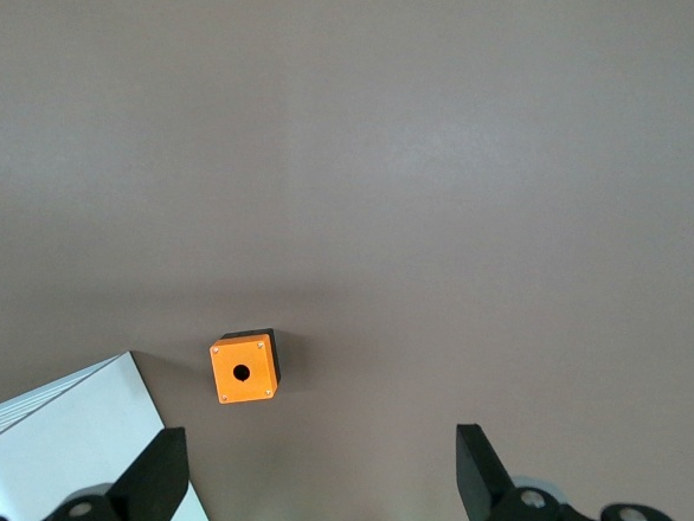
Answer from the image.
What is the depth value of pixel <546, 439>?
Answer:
64.9 cm
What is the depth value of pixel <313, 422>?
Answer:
65.8 cm
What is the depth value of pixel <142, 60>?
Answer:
60.6 cm
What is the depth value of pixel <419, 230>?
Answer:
61.9 cm
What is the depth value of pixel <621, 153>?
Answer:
59.7 cm
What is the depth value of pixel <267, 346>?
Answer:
59.4 cm
